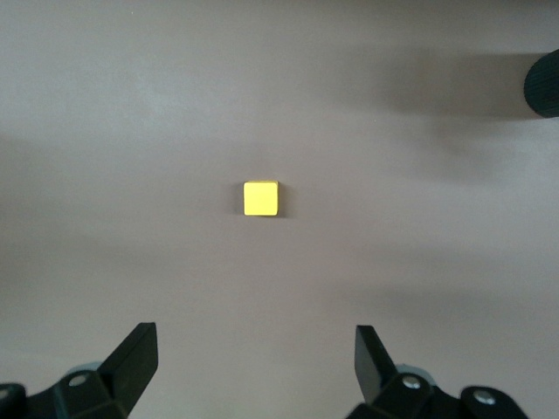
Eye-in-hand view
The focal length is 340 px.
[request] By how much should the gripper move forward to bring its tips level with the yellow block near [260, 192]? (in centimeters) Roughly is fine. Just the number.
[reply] 35
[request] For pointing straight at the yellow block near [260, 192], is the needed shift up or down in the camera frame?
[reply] up
